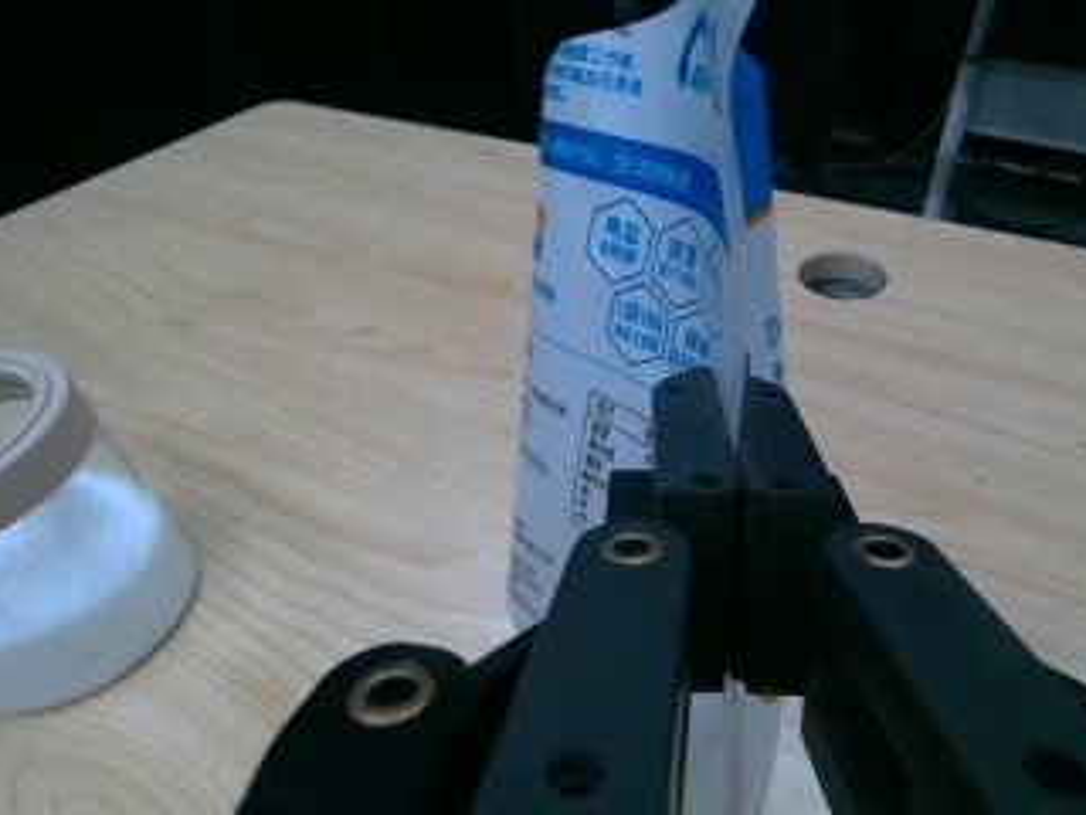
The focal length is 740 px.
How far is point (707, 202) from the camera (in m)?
0.112
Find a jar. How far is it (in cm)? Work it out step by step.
Pixel: (69, 568)
Edges: (66, 375), (66, 701)
Size in the image = 701 - 375 = 326 px
Real size: about 10.7 cm
Depth = focal length * real size / size in the image = 740 * 10.7 / 326 = 24.3 cm
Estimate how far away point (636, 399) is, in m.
0.130
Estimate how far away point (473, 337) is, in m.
0.384
